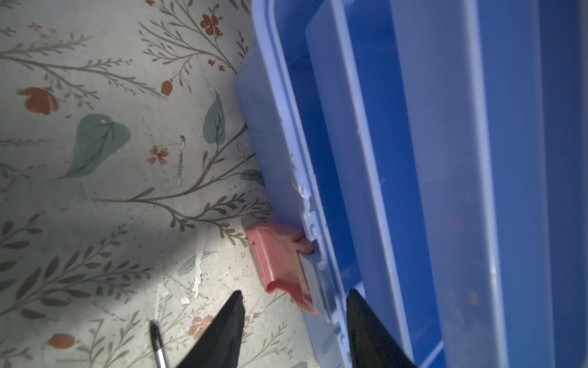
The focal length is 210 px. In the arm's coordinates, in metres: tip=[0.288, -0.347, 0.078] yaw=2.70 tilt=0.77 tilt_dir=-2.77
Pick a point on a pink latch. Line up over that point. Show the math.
Pink latch: at (272, 254)
Going straight down, the gripper lands at: (242, 266)
Error right in the picture ≈ 0.014 m
Error up in the picture ≈ 0.009 m
Picture right, in the arm's axes = (cos(yaw), sin(yaw)) = (cos(2.70), sin(2.70)) = (-0.904, 0.427)
Picture up, in the arm's axes = (-sin(yaw), cos(yaw)) = (-0.427, -0.904)
Move = error right · picture right + error up · picture up = 0.014 · (-0.904, 0.427) + 0.009 · (-0.427, -0.904) = (-0.016, -0.002) m
Goal = tip + move = (0.288, -0.347) + (-0.016, -0.002) = (0.272, -0.349) m
Distance to move = √((-0.016)² + (-0.002)²) = 0.016 m
Lined up before the move (within 0.02 m)? 0.016 < 0.02, so yes
